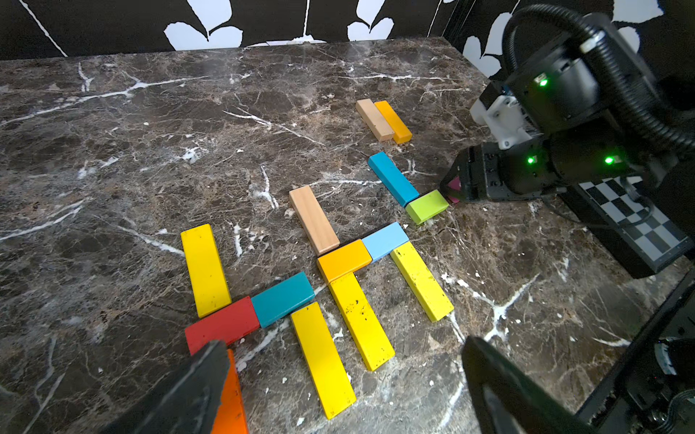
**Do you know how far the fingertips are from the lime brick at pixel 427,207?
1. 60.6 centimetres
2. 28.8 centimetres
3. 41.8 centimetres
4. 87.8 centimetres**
2

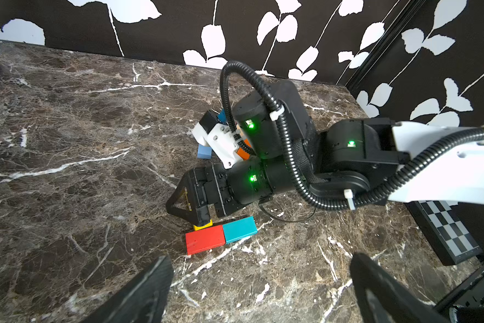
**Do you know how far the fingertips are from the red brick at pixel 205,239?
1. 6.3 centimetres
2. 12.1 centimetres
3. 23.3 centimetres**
3

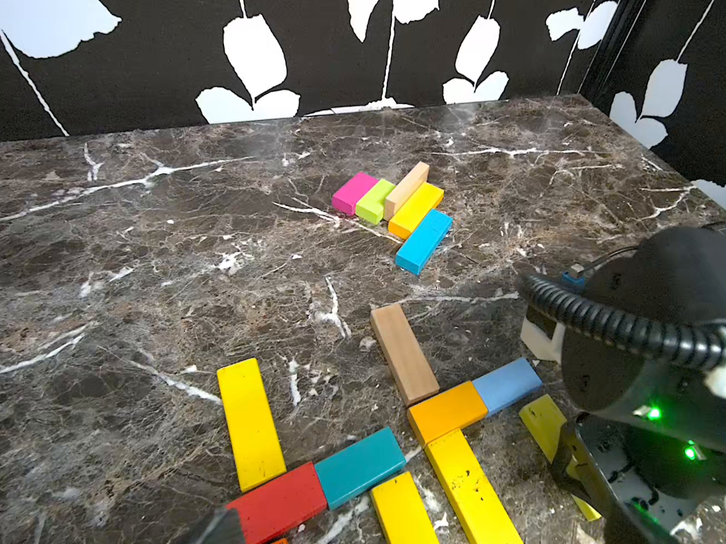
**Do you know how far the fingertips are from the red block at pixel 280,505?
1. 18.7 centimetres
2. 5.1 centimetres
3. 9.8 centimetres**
1

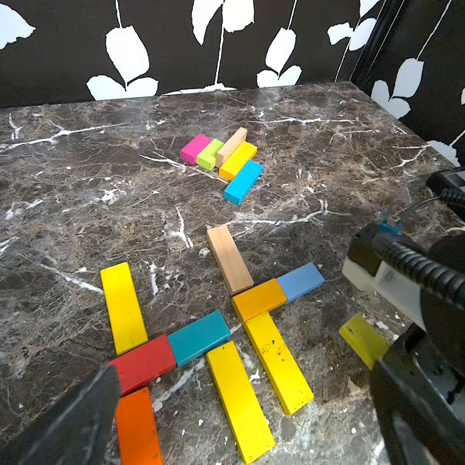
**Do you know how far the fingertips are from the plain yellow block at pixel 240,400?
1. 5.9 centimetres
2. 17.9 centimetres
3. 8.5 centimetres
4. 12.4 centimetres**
2

